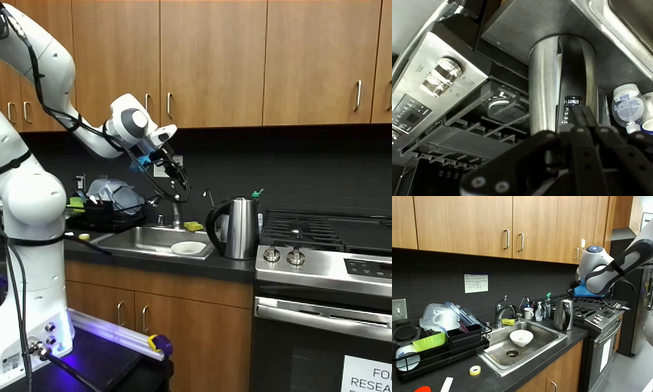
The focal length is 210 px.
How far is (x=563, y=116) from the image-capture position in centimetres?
30.6

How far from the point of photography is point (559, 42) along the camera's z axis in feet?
1.370

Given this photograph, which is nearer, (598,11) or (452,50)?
(598,11)

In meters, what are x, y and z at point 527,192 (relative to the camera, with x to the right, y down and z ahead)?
(0.002, 0.045, 0.103)

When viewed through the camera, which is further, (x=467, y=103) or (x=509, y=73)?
(x=467, y=103)

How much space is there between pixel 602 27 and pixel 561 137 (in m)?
0.347

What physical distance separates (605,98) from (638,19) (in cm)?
21.5

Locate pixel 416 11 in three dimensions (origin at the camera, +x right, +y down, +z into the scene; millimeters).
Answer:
(-724, -596, 1567)

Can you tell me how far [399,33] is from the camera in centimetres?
176.9

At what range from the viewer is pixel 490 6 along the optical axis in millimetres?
541

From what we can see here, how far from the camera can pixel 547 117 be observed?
0.381 metres

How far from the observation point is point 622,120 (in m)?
0.542

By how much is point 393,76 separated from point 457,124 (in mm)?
306

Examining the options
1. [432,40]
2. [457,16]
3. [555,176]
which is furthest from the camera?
[457,16]

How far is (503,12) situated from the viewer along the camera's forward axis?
408mm

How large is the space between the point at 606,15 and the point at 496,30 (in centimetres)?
21.6

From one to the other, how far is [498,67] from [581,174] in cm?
41.4

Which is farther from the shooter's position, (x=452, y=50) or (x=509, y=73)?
(x=509, y=73)

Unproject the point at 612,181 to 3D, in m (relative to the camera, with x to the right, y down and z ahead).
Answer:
(0.037, 0.035, 0.086)

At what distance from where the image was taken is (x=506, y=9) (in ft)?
1.324

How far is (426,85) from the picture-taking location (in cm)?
48.5

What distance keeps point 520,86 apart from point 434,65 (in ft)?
0.611

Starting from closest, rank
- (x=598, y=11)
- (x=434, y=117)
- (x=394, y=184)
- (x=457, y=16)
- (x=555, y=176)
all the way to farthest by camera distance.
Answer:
(x=555, y=176), (x=598, y=11), (x=457, y=16), (x=434, y=117), (x=394, y=184)
